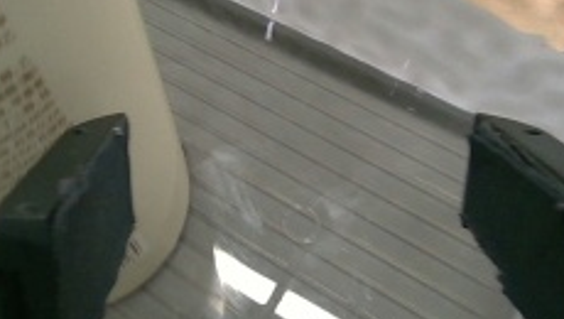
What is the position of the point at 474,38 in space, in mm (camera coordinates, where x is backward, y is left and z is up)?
(-181, -65, 41)

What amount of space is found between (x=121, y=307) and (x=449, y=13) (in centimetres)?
14.6

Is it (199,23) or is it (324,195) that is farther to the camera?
(199,23)

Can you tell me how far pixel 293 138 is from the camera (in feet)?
0.671

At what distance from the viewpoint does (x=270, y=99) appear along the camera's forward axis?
0.212m

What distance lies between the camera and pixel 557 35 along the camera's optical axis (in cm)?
16.5

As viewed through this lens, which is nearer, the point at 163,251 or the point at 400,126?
the point at 163,251

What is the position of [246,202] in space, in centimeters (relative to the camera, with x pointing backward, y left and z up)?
(-19.3, 1.3, -1.5)

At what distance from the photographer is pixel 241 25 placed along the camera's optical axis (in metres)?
0.227

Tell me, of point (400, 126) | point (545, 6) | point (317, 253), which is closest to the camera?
point (545, 6)

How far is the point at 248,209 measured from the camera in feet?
0.628

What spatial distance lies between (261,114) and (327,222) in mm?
50

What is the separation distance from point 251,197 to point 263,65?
0.058 m

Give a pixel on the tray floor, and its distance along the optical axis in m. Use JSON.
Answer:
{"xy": [344, 192], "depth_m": 0.196}

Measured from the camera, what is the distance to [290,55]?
0.725 feet

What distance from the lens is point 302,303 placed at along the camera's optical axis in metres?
0.178

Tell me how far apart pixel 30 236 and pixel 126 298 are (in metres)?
0.118

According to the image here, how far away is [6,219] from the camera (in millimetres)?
66
